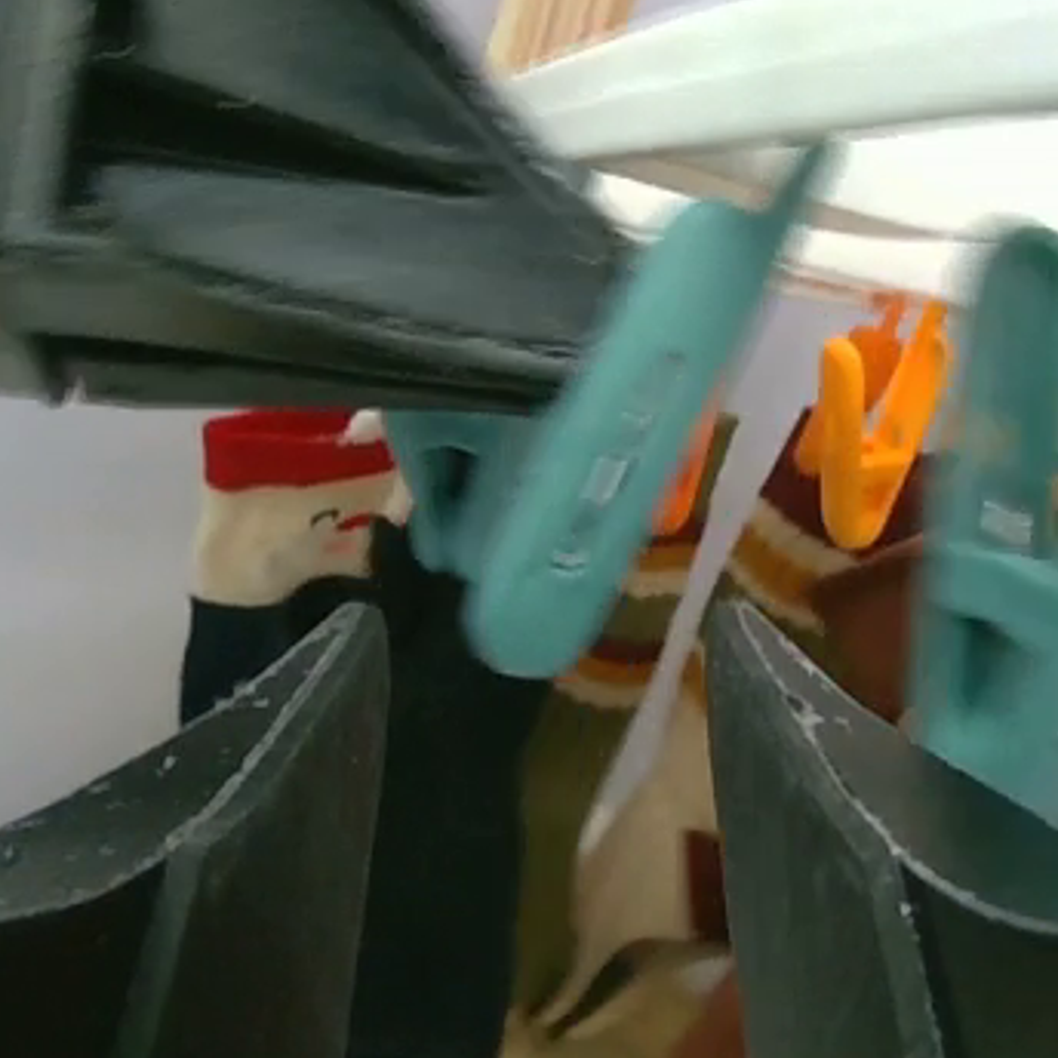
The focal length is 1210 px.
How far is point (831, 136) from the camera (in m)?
0.124
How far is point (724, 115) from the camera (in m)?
0.133
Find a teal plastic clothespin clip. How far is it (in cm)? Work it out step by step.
Location: (610, 444)
Opposite edges: (498, 670), (728, 203)
Apparent size = sqrt((728 - 498)**2 + (670 - 203)**2) = 521 px
Real size ~ 6.4 cm
Distance from the camera = focal length * real size / apparent size = 1210 * 6.4 / 521 = 14.9 cm
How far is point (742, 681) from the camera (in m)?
0.121
